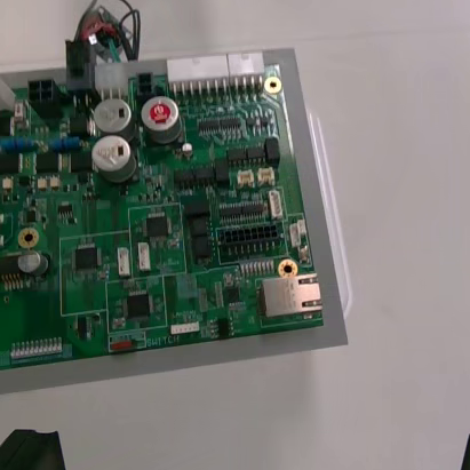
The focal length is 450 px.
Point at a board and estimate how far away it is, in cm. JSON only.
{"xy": [222, 225], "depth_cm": 21.9}
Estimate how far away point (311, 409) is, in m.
0.327
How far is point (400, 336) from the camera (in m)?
0.340
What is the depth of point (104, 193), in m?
0.220
